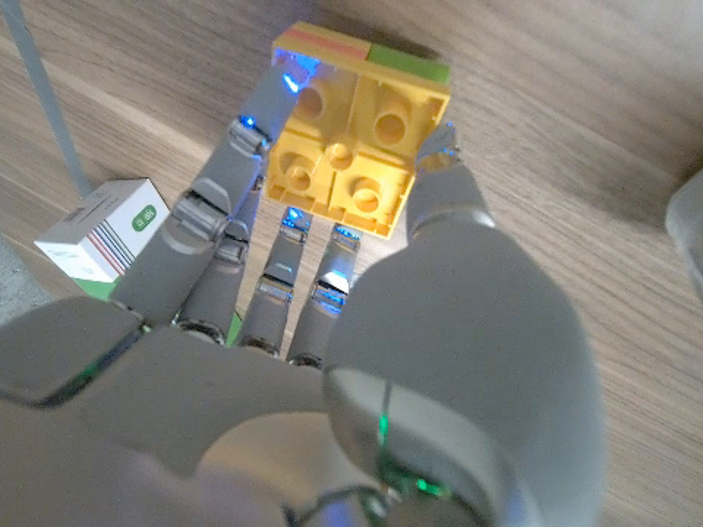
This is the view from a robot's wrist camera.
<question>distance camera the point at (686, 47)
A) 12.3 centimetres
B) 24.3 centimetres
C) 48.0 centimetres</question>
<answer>A</answer>
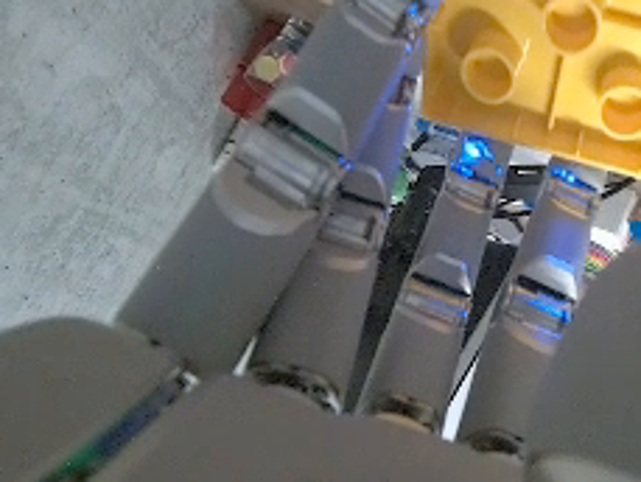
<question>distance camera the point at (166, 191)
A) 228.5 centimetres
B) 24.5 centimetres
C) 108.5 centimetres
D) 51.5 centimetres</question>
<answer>C</answer>
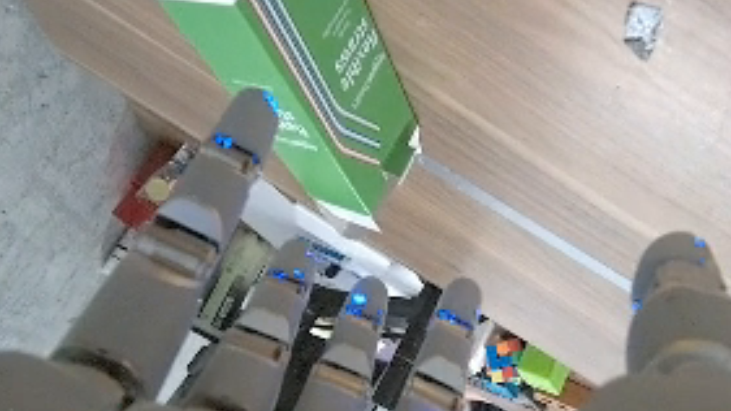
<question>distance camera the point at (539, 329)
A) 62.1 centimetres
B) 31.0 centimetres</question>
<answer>A</answer>
